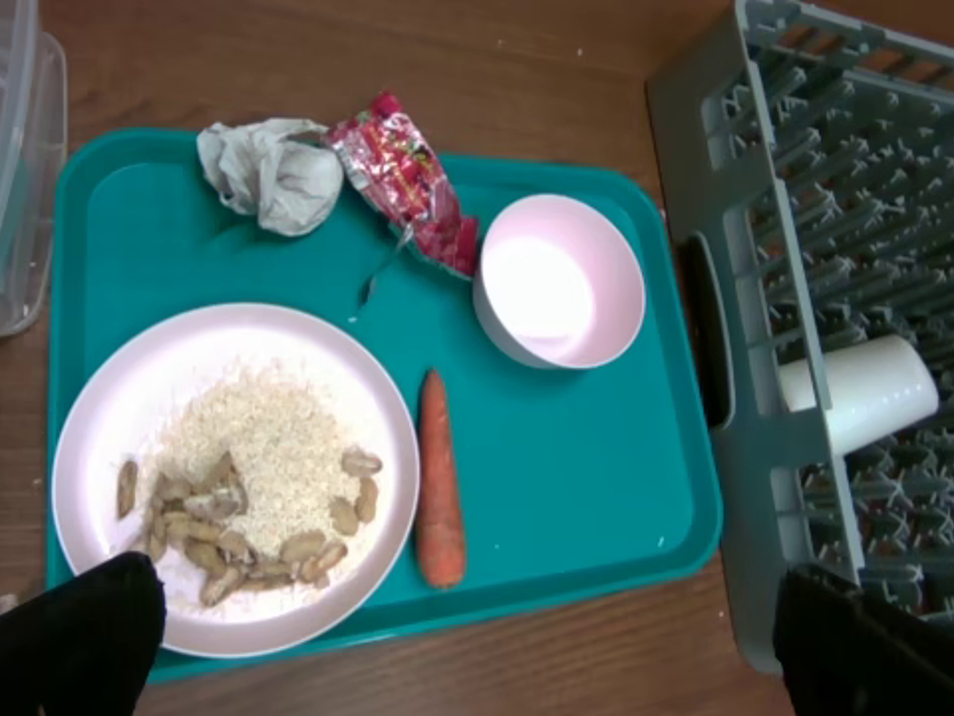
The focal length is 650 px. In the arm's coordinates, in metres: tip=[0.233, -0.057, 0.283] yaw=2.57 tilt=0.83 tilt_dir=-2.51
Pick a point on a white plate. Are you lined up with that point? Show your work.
White plate: pixel (161, 368)
Going straight down, the gripper lands at: (272, 564)
Offset right in the picture ≈ -0.069 m
Offset up in the picture ≈ 0.101 m
Picture right, in the arm's axes = (cos(yaw), sin(yaw)) = (cos(2.57), sin(2.57)) = (-0.841, 0.541)
Picture up, in the arm's axes = (-sin(yaw), cos(yaw)) = (-0.541, -0.841)
Move = offset right * picture right + offset up * picture up = -0.069 * (-0.841, 0.541) + 0.101 * (-0.541, -0.841) = (0.003, -0.122) m
Target = tip + move = (0.233, -0.057) + (0.003, -0.122) = (0.236, -0.179) m
Distance to move = sqrt(0.003^2 + (-0.122)^2) = 0.122 m
Lined up (within 0.02 m)? 0.122 >= 0.02, so no
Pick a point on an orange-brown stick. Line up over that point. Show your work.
Orange-brown stick: pixel (440, 528)
Going straight down, the gripper lands at: (272, 564)
Offset right in the picture ≈ 0.090 m
Offset up in the picture ≈ 0.022 m
Picture right, in the arm's axes = (cos(yaw), sin(yaw)) = (cos(2.57), sin(2.57)) = (-0.841, 0.541)
Picture up, in the arm's axes = (-sin(yaw), cos(yaw)) = (-0.541, -0.841)
Move = offset right * picture right + offset up * picture up = 0.090 * (-0.841, 0.541) + 0.022 * (-0.541, -0.841) = (-0.088, 0.030) m
Target = tip + move = (0.233, -0.057) + (-0.088, 0.030) = (0.145, -0.027) m
Distance to move = sqrt((-0.088)^2 + 0.030^2) = 0.093 m
Lined up to begin with (within 0.02 m)? 0.093 >= 0.02, so no
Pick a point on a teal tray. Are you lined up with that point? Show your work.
Teal tray: pixel (591, 498)
Going straight down, the gripper lands at: (272, 564)
Offset right in the picture ≈ 0.206 m
Offset up in the picture ≈ 0.046 m
Picture right, in the arm's axes = (cos(yaw), sin(yaw)) = (cos(2.57), sin(2.57)) = (-0.841, 0.541)
Picture up, in the arm's axes = (-sin(yaw), cos(yaw)) = (-0.541, -0.841)
Move = offset right * picture right + offset up * picture up = 0.206 * (-0.841, 0.541) + 0.046 * (-0.541, -0.841) = (-0.198, 0.073) m
Target = tip + move = (0.233, -0.057) + (-0.198, 0.073) = (0.035, 0.016) m
Distance to move = sqrt((-0.198)^2 + 0.073^2) = 0.211 m
Lined up (within 0.02 m)? 0.211 >= 0.02, so no
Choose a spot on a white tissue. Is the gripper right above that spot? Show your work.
White tissue: pixel (273, 176)
Going straight down, the gripper lands at: (272, 564)
Offset right in the picture ≈ -0.025 m
Offset up in the picture ≈ 0.207 m
Picture right, in the arm's axes = (cos(yaw), sin(yaw)) = (cos(2.57), sin(2.57)) = (-0.841, 0.541)
Picture up, in the arm's axes = (-sin(yaw), cos(yaw)) = (-0.541, -0.841)
Move = offset right * picture right + offset up * picture up = -0.025 * (-0.841, 0.541) + 0.207 * (-0.541, -0.841) = (-0.091, -0.188) m
Target = tip + move = (0.233, -0.057) + (-0.091, -0.188) = (0.142, -0.245) m
Distance to move = sqrt((-0.091)^2 + (-0.188)^2) = 0.209 m
Lined up (within 0.02 m)? 0.209 >= 0.02, so no
